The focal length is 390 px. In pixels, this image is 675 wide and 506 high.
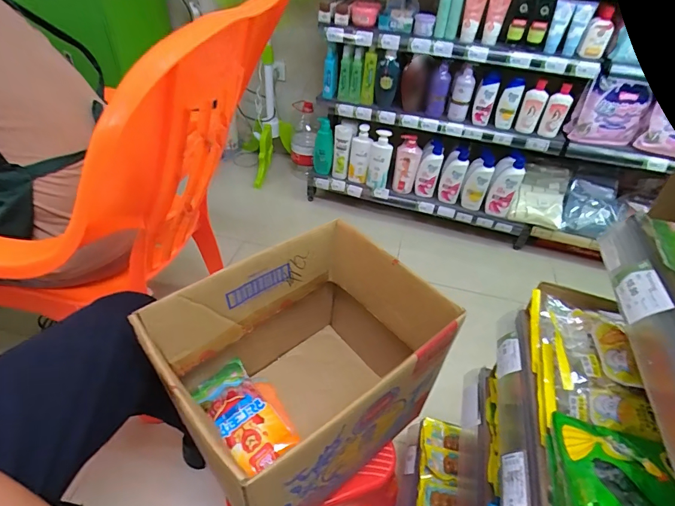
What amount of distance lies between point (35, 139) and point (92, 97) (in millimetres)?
133

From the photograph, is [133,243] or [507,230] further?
[507,230]

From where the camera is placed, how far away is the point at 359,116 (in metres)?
1.49

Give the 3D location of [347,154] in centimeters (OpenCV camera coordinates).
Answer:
(4.1, -39.2, 152.7)

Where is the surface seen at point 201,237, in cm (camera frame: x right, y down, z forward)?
(-33.7, -3.9, 96.1)

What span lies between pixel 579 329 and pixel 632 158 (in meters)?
1.18

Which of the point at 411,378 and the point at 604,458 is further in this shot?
the point at 411,378

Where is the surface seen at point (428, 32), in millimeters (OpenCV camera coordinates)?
(308, -750, 1313)

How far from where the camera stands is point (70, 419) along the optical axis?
1.498 feet

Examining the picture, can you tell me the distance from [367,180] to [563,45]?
76.3 cm

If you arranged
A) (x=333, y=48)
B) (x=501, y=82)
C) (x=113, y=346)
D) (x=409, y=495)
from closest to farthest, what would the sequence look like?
(x=113, y=346) < (x=409, y=495) < (x=501, y=82) < (x=333, y=48)

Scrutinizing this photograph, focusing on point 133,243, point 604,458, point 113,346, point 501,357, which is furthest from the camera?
point 133,243

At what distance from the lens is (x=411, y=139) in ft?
4.78

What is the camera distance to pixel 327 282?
0.70 meters

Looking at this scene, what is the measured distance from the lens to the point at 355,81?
1499 mm

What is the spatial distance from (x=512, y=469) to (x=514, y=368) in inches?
5.31

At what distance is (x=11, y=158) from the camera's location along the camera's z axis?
578 mm

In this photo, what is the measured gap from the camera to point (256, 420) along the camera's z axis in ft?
1.87

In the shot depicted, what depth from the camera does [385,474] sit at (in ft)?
2.07

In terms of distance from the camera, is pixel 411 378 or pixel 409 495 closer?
pixel 411 378

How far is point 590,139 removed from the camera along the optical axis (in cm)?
129.6

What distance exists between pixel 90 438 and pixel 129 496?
0.51 meters

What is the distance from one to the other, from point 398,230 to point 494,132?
50.9 centimetres
